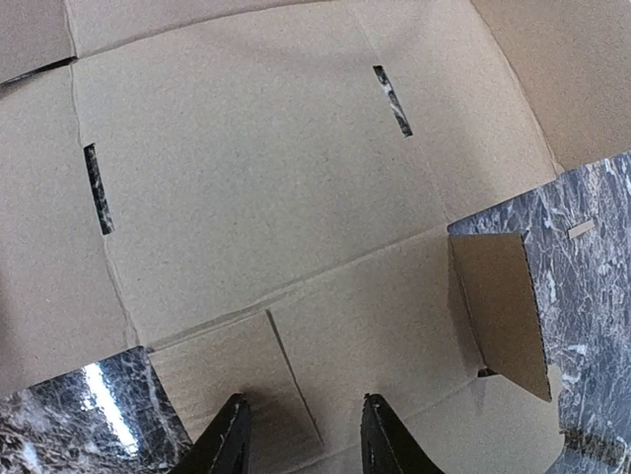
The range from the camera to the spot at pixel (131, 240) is 9.4 cm.
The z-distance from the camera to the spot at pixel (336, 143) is 11.1 cm.
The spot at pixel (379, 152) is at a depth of 11.4 cm.
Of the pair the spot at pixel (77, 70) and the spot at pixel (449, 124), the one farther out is the spot at pixel (449, 124).
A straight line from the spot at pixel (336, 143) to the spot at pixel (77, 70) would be 9.8 cm long.
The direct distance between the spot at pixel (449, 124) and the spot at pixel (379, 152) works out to 3.6 cm.
